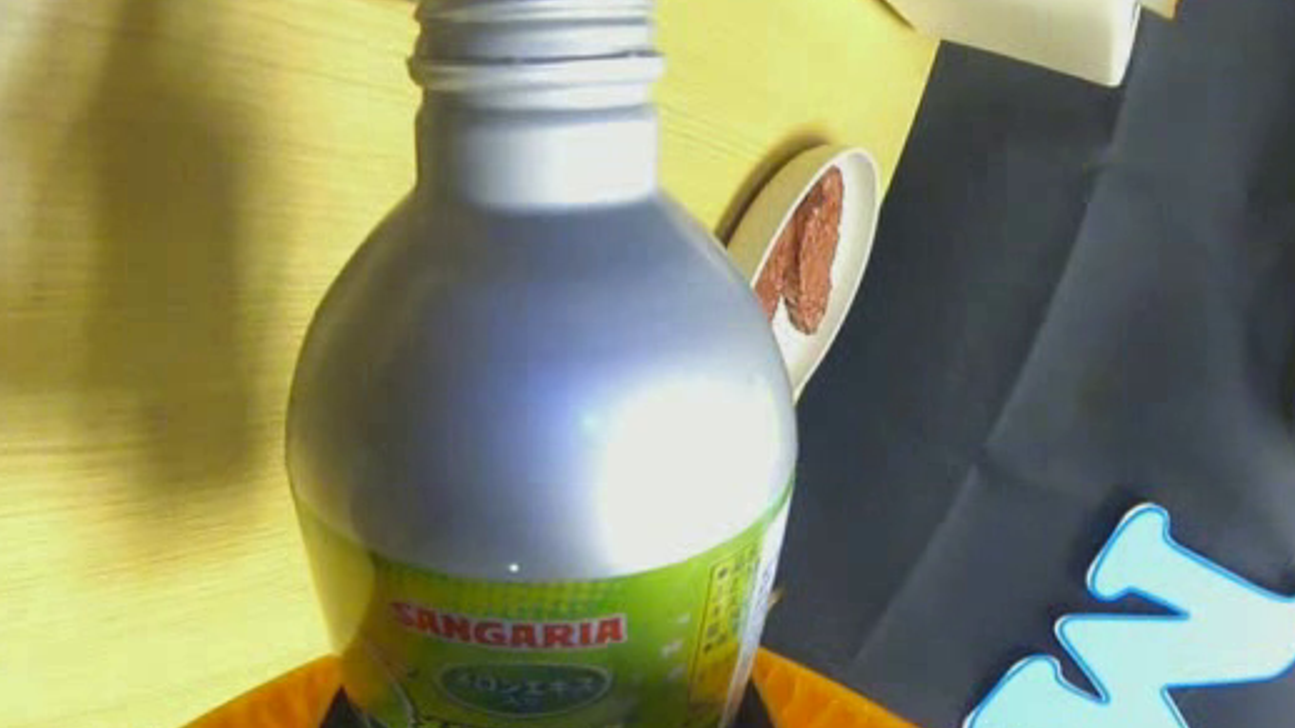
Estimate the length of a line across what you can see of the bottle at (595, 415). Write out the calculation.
Actual size ≈ 5.9 cm
Edges: (294, 493), (786, 366)
Size in pixels = sqrt((786 - 294)^2 + (493 - 366)^2) = 508 px
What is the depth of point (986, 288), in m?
0.65
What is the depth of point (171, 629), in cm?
24.9
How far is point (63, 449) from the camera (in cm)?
20.2
